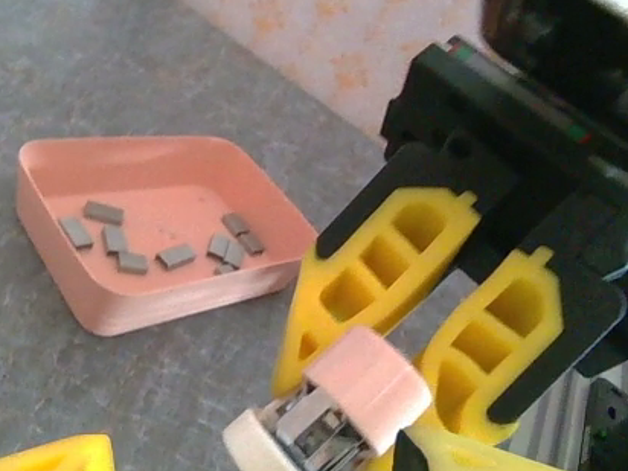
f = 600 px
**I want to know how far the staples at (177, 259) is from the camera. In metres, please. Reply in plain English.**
The z-distance from the camera to the staples at (177, 259) is 0.390 meters.

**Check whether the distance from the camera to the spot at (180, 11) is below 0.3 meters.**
no

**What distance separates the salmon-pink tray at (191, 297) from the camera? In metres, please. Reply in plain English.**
The salmon-pink tray at (191, 297) appears at a camera distance of 0.343 meters.

